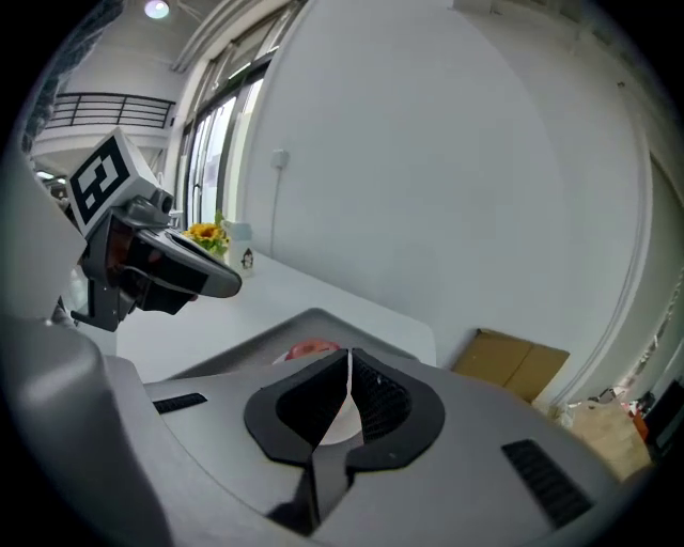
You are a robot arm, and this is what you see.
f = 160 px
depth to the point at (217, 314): 31.0cm
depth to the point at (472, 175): 41.2cm
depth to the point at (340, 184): 61.6cm
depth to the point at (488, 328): 49.7cm
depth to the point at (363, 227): 62.1cm
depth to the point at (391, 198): 55.0cm
